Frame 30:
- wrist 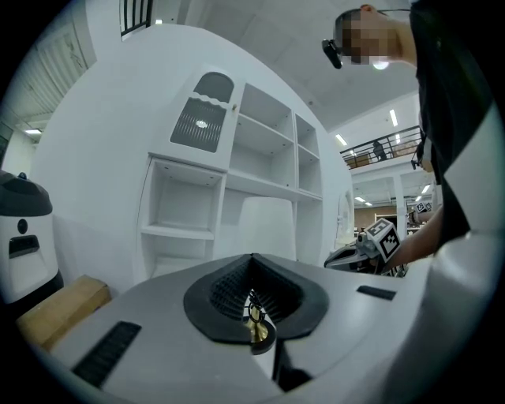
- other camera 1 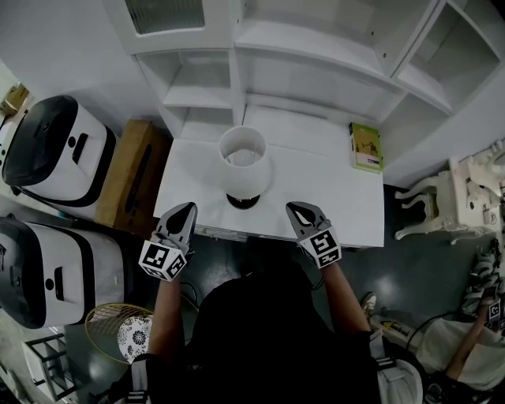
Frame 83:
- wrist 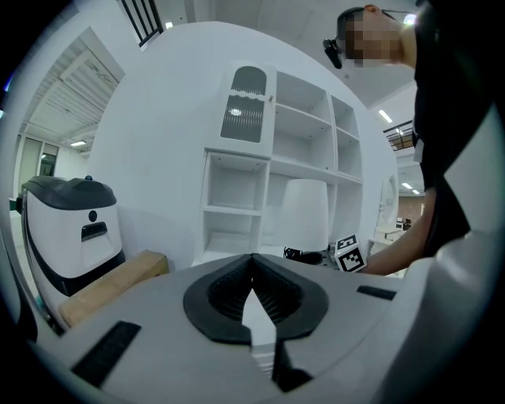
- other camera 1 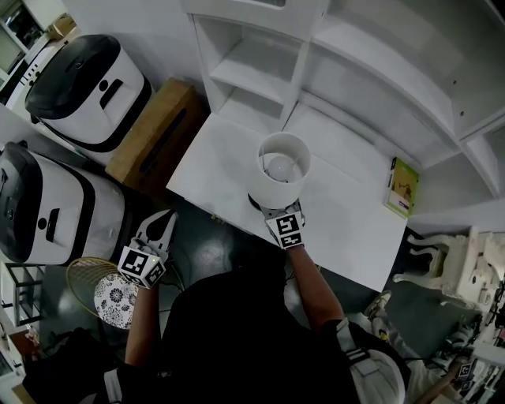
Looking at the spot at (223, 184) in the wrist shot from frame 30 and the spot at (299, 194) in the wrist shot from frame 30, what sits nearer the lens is the spot at (223, 184) in the wrist shot from frame 30.
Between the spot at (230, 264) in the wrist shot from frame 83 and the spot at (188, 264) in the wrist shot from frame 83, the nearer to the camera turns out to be the spot at (230, 264) in the wrist shot from frame 83.
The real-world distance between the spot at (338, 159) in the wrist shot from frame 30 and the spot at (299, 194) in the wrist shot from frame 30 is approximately 4.4 feet.
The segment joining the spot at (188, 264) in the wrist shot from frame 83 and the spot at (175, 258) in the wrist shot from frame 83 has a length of 0.3 feet.
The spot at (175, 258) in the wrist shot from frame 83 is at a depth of 2.3 feet.
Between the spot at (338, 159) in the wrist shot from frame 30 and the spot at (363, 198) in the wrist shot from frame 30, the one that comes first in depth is the spot at (338, 159) in the wrist shot from frame 30.
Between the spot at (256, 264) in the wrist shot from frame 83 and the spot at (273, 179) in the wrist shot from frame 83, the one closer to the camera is the spot at (256, 264) in the wrist shot from frame 83.
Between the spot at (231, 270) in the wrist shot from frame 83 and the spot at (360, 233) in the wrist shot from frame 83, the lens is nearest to the spot at (231, 270) in the wrist shot from frame 83.
